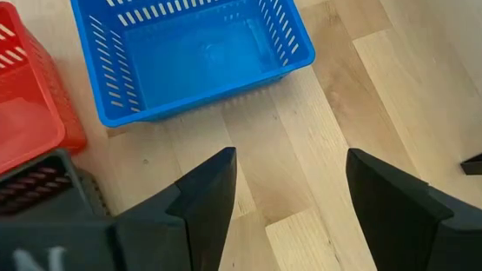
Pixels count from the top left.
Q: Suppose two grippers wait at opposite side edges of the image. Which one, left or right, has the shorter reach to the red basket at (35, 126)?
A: left
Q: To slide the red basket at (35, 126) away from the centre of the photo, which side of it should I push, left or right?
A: right
